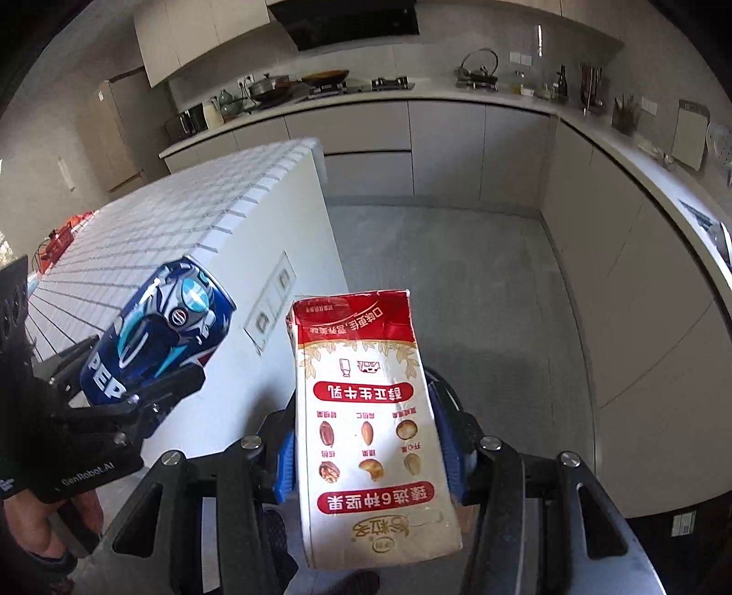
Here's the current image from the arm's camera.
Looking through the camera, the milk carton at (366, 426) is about 8.8 cm away.
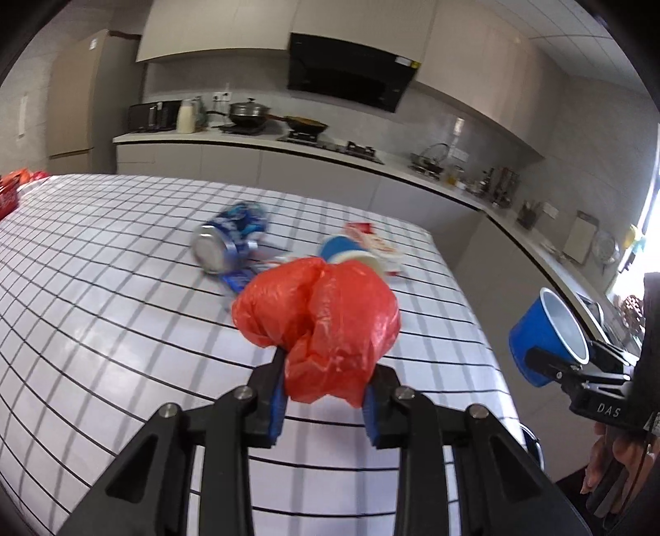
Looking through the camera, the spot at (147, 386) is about 15.6 cm away.
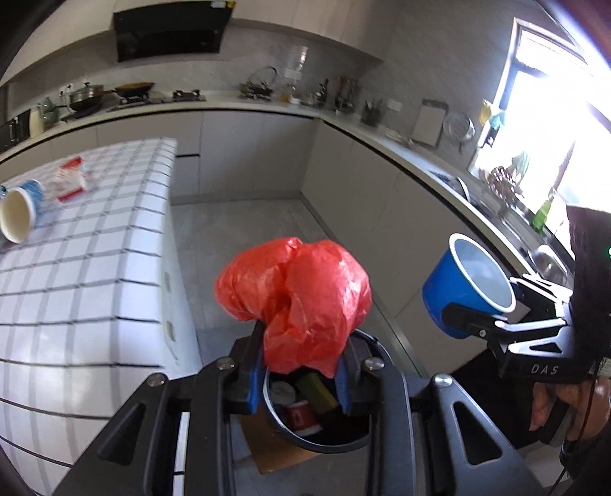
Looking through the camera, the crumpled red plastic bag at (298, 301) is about 9.2 cm away.
